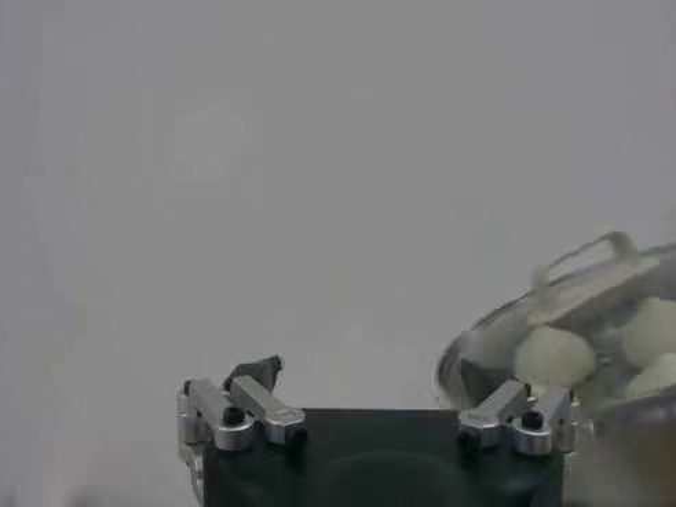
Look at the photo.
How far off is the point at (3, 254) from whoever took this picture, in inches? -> 25.0 inches
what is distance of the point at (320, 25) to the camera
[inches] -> 26.6 inches
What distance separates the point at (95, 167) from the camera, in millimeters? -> 647 millimeters
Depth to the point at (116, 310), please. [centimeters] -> 64.5 centimeters
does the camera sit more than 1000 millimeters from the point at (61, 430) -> No
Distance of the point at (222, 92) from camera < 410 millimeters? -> No
